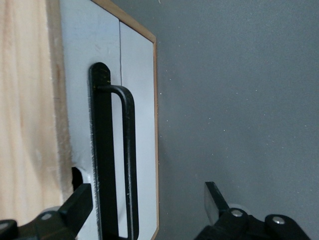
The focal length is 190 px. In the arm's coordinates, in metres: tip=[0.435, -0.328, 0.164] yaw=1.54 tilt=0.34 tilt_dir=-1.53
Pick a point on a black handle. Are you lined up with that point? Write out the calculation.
Black handle: pixel (112, 160)
Going straight down, the gripper lands at: (188, 147)
Gap right in the picture ≈ -0.050 m
Gap up in the picture ≈ 0.020 m, ignoring height (the point only appears below the landing spot because of the viewpoint)
Picture right, in the arm's axes = (cos(yaw), sin(yaw)) = (cos(1.54), sin(1.54)) = (0.031, 1.000)
Picture up, in the arm's axes = (-sin(yaw), cos(yaw)) = (-1.000, 0.031)
Move = gap right × picture right + gap up × picture up = -0.050 × (0.031, 1.000) + 0.020 × (-1.000, 0.031) = (-0.022, -0.049) m
Goal = tip + move = (0.435, -0.328) + (-0.022, -0.049) = (0.413, -0.377) m
Distance to move = √((-0.022)² + (-0.049)²) = 0.054 m
Lined up (within 0.02 m)? 0.054 ≥ 0.02, so no
